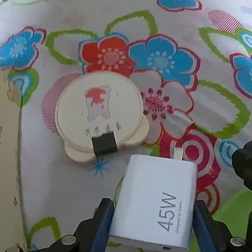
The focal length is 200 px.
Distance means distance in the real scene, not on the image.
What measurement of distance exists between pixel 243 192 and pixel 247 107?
8.5 centimetres

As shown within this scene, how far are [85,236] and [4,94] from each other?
133 mm

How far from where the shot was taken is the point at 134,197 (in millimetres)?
101

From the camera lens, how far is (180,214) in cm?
9.3

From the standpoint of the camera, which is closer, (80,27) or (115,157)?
(115,157)

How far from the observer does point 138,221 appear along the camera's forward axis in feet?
0.31

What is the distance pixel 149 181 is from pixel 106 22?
0.19 metres

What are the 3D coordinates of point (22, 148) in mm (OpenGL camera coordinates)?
(-95, -17, -158)

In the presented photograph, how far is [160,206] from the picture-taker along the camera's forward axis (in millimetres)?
97

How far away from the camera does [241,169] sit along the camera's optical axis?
105 mm

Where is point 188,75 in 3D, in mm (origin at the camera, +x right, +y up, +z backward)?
(59, 51, -178)

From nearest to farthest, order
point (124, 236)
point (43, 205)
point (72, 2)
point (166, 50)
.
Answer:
point (124, 236) → point (43, 205) → point (166, 50) → point (72, 2)

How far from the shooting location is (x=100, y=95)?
0.16 m

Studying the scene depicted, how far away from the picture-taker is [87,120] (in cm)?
15.5

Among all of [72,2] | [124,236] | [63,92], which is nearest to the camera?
[124,236]

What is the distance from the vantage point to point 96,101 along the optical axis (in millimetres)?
161

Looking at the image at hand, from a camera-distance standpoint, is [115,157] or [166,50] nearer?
[115,157]

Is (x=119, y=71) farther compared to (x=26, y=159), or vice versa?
(x=119, y=71)

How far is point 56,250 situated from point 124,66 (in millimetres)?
162

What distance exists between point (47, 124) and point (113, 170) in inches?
2.87

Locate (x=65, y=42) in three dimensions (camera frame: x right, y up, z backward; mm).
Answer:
(-71, 96, -202)

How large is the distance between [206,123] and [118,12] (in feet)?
0.58

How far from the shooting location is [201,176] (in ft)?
0.47
